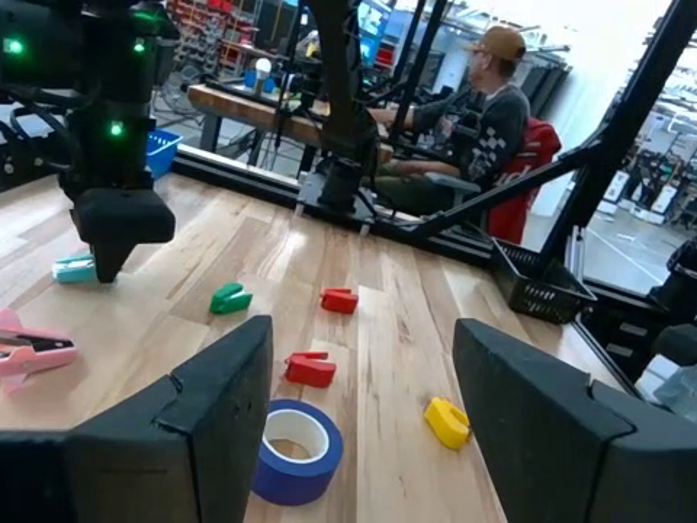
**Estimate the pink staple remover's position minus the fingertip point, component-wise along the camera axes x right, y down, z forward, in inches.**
(-8.2, 1.4, 7.7)

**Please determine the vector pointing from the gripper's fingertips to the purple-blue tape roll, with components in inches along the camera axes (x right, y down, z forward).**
(-1.2, 4.2, 6.4)

